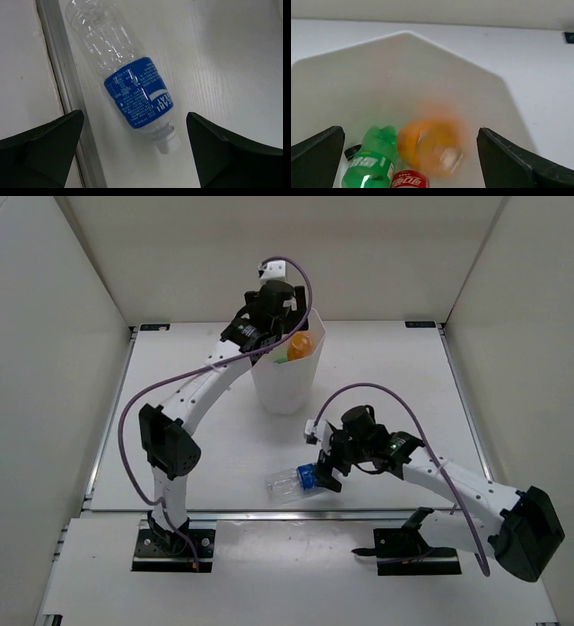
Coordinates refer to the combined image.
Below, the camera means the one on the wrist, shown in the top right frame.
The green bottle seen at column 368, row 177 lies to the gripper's left.
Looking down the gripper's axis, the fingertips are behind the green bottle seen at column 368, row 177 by 1.4 inches.
